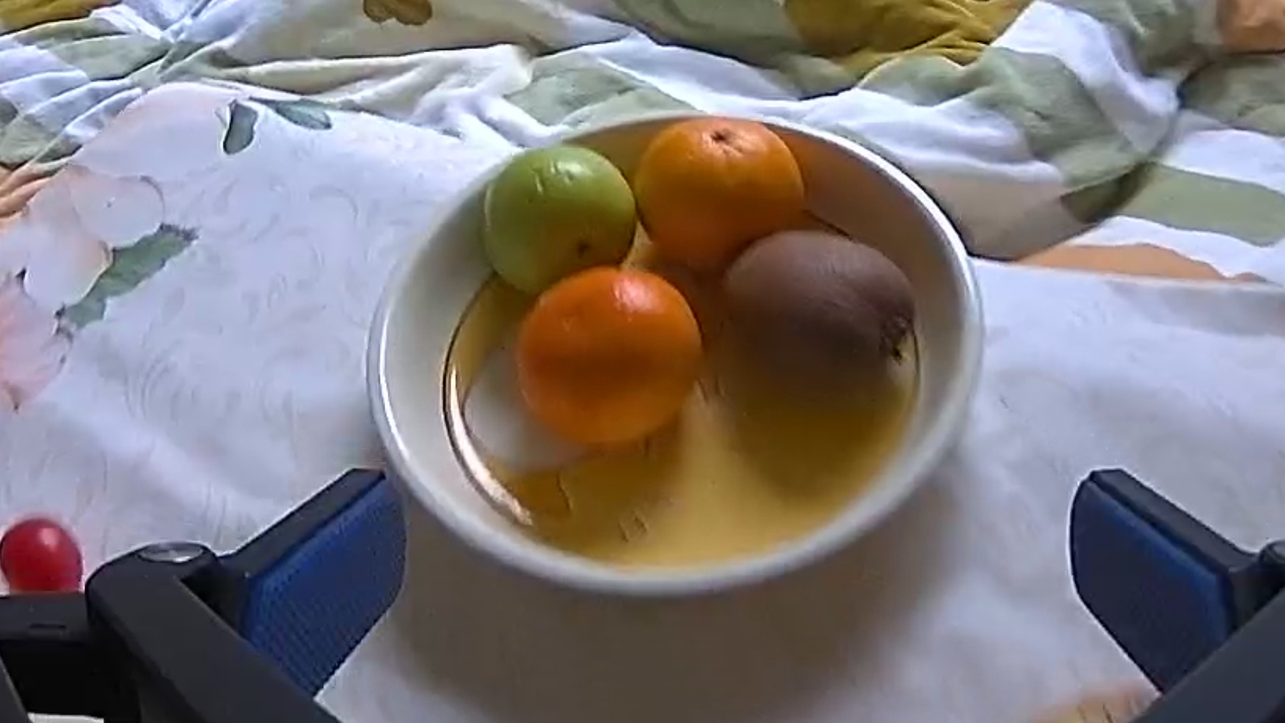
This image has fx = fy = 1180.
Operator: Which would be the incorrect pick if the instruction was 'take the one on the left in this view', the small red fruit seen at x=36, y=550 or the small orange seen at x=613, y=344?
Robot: The small orange
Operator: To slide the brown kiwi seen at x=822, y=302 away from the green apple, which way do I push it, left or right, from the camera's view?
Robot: Right
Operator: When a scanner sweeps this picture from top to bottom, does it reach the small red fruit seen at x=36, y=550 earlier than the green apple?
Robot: No
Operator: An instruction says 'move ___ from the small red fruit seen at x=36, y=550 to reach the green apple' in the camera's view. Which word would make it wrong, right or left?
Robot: Left
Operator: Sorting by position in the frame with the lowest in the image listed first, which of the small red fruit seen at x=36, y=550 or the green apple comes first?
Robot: The small red fruit
